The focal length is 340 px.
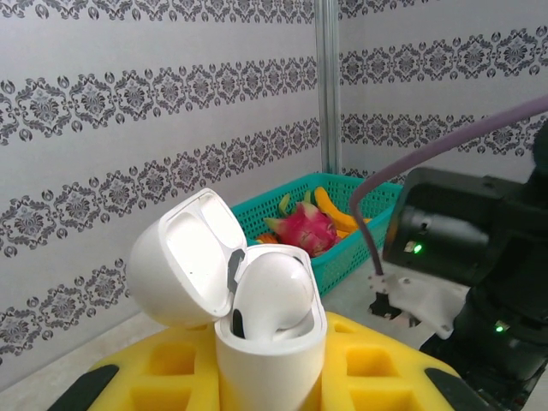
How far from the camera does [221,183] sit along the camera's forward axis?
0.639 m

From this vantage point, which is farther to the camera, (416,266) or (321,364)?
(416,266)

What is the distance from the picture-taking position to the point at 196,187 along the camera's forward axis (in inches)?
23.67

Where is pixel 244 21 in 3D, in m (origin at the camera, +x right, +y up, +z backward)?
(-0.043, 0.338, -0.606)

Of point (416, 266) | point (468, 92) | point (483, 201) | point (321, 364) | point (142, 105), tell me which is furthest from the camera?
point (468, 92)

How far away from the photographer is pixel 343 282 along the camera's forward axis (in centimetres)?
57.8

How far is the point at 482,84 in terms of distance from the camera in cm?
58.6

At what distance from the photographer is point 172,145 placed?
1.812ft

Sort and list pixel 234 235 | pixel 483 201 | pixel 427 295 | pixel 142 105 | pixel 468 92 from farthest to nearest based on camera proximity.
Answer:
pixel 468 92
pixel 142 105
pixel 427 295
pixel 483 201
pixel 234 235

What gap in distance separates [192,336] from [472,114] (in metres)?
0.695

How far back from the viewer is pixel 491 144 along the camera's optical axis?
60.7 centimetres

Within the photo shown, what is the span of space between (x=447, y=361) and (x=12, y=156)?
499mm

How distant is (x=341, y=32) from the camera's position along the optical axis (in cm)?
73.1

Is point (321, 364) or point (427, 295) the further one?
point (427, 295)

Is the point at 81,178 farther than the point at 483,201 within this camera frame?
Yes

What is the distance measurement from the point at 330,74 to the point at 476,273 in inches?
25.83

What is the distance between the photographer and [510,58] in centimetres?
54.6

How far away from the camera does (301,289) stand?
63 millimetres

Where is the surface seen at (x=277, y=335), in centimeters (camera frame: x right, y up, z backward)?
(0.2, -2.4, -6.3)

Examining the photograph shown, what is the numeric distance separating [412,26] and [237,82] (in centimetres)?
34.8

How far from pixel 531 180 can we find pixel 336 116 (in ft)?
1.995

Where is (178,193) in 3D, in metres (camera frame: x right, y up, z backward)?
(-0.154, 0.025, -0.577)

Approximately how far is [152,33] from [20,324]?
444 mm
